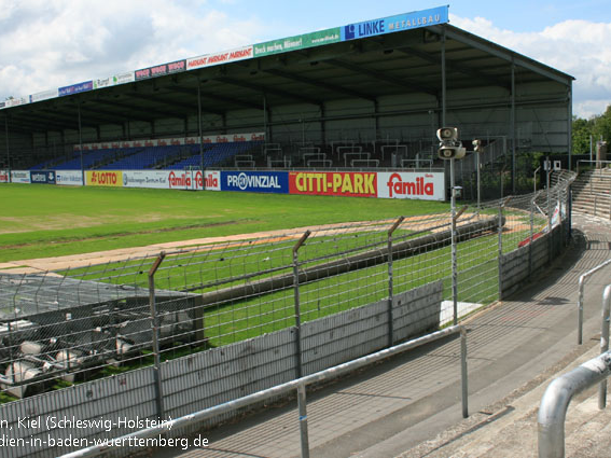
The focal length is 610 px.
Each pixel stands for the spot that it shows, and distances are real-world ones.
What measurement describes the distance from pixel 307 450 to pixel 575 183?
3415cm

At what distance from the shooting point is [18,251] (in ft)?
57.6

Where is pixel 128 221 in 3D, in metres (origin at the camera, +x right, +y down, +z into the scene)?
(-7.19, -0.31, 25.32)

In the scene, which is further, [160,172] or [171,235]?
[160,172]

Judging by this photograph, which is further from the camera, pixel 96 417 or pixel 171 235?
pixel 171 235

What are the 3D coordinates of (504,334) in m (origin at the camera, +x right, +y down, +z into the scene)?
(3.16, 1.68, 9.41)

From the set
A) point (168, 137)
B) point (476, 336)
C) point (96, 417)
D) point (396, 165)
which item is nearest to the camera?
point (96, 417)

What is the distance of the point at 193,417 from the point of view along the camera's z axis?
345 cm

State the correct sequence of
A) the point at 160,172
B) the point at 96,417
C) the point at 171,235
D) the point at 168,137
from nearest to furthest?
the point at 96,417, the point at 171,235, the point at 160,172, the point at 168,137

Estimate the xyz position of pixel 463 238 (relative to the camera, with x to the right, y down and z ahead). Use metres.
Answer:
(4.40, 0.27, 16.54)

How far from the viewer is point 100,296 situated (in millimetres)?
7609

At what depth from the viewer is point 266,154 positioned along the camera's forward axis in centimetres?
4957

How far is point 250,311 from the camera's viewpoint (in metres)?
10.2

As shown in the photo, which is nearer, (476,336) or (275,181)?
(476,336)

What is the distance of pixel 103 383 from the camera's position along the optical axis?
608cm

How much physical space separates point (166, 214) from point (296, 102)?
87.9ft

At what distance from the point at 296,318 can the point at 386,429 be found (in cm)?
178

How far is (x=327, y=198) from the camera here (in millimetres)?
35530

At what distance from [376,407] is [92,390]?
2.95 metres

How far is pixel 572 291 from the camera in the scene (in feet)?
39.8

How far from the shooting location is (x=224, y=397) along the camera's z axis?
6871mm

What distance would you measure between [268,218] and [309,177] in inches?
557

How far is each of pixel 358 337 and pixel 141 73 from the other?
39.0 meters
